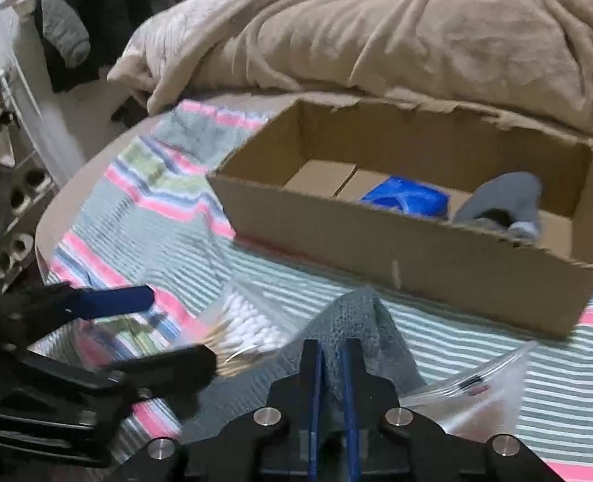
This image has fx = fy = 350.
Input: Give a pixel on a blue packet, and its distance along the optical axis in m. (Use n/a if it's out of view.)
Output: (x=405, y=197), 0.230 m
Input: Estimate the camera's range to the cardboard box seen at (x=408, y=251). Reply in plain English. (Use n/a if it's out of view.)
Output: From the viewpoint of this photo, the cardboard box seen at (x=408, y=251) is 0.174 m away.
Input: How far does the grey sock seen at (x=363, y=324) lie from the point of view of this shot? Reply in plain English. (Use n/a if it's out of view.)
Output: The camera's distance to the grey sock seen at (x=363, y=324) comes out to 0.129 m.
